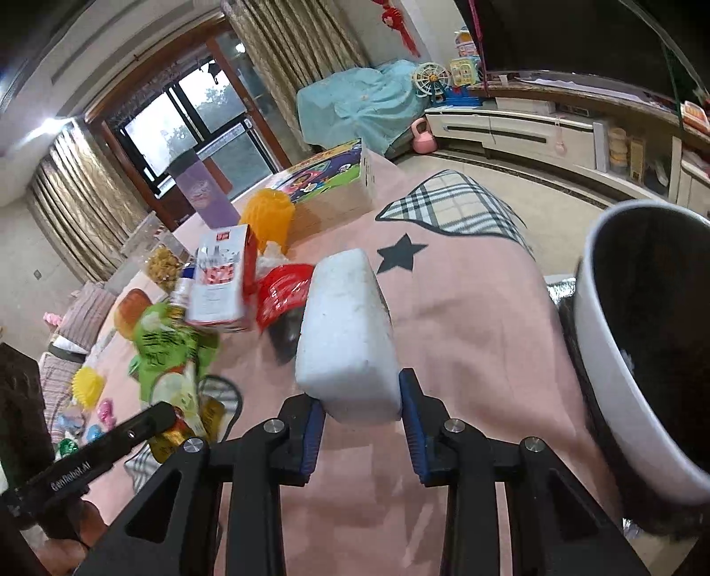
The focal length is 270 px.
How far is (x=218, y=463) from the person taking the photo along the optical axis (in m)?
0.061

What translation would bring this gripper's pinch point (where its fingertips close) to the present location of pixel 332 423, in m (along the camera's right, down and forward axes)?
(-0.017, 0.032, 0.016)

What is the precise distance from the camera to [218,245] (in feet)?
0.667

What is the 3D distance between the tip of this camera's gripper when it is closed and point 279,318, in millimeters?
82

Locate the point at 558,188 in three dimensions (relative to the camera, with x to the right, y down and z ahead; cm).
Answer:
(87.7, -51.5, 89.6)

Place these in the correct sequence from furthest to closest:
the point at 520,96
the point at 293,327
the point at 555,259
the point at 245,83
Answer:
1. the point at 245,83
2. the point at 520,96
3. the point at 555,259
4. the point at 293,327

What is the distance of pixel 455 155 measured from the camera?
4.781 ft

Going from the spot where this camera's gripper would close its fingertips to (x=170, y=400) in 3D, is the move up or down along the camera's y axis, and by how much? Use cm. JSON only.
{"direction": "down", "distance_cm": 2.5}

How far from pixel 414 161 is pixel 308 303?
1834 mm

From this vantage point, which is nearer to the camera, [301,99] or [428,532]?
[428,532]

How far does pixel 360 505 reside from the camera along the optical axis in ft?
0.344

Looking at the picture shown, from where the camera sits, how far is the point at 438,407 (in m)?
0.086

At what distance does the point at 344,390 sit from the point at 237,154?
402.8cm

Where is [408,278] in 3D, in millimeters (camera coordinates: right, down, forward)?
(35, -19, 199)

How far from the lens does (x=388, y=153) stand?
1.603 m

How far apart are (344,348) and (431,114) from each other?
72.74 inches

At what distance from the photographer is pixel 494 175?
3.783 feet

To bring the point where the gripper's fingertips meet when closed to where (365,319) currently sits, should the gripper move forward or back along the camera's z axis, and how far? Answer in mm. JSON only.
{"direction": "back", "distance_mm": 35}

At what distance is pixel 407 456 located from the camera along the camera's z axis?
11.5cm

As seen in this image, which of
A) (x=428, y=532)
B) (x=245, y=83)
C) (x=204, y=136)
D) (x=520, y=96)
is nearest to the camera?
(x=428, y=532)

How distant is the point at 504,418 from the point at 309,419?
0.087 m

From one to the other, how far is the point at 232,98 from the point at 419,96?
2.759m

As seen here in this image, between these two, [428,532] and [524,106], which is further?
[524,106]

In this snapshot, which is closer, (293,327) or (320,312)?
(320,312)

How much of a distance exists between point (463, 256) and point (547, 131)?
46.69 inches

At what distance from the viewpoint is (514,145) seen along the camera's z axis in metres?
1.022

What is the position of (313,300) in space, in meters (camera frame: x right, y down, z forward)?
(-0.019, -0.001, 0.112)
